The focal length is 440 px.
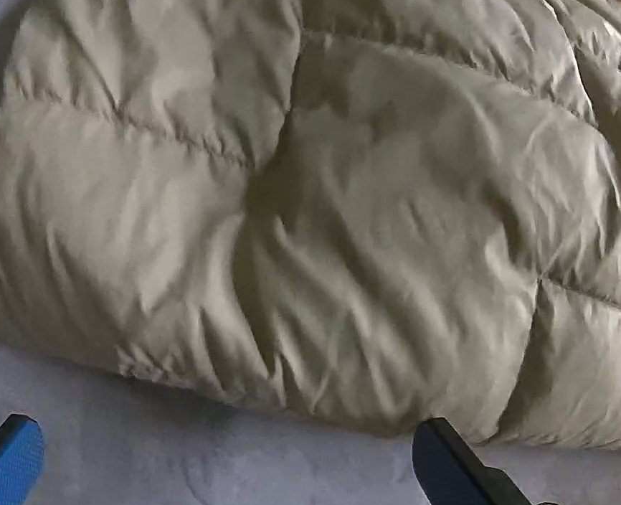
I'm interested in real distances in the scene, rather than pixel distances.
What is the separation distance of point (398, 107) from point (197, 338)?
89 millimetres

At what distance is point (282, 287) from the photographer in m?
0.116

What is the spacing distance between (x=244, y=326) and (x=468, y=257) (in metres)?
0.063

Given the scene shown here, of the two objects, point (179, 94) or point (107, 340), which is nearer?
point (107, 340)

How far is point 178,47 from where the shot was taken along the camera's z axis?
138mm

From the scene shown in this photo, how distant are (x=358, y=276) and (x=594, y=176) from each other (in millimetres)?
90

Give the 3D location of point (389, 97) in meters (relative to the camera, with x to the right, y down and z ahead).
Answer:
(0.026, -0.047, 0.130)

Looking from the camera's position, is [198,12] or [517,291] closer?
[517,291]

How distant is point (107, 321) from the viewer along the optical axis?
0.357 feet

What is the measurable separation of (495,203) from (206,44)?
4.24 inches

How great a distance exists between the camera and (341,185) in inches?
4.87

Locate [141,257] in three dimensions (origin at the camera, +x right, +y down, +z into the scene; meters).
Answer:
(-0.045, 0.001, 0.112)

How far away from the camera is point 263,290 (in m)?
0.116

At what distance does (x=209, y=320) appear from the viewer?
11.1 centimetres

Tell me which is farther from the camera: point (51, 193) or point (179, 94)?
point (179, 94)

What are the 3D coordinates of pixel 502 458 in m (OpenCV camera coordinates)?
(0.079, 0.077, 0.150)

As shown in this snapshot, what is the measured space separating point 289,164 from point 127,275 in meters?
0.057

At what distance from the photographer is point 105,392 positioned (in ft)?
0.435

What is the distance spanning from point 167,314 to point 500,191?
3.87 inches

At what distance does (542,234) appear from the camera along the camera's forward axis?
0.118m

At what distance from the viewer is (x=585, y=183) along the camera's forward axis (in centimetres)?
12.3
